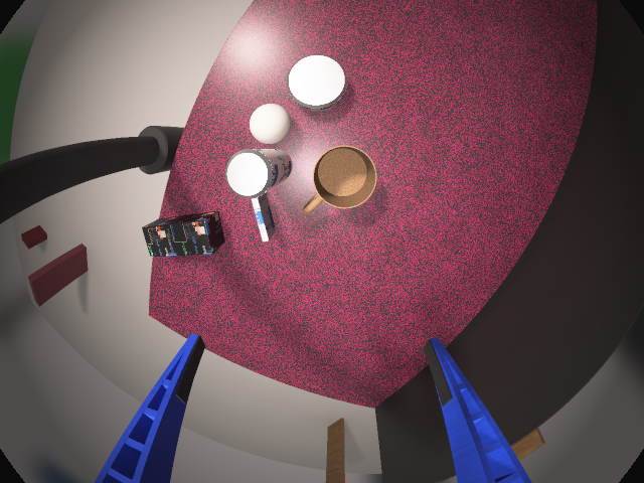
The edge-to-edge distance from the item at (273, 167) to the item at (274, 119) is 0.007 m.
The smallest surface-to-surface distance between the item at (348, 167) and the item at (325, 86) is 0.059 m.
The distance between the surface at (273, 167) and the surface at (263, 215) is 0.116 m.
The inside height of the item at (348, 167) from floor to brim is 0.069 m.
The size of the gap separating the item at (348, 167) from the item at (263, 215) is 0.059 m.
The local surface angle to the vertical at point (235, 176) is 90 degrees.
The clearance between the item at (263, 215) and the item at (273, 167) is 0.019 m.
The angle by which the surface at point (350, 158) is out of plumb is 89 degrees.
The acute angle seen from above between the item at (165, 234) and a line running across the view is 4 degrees.
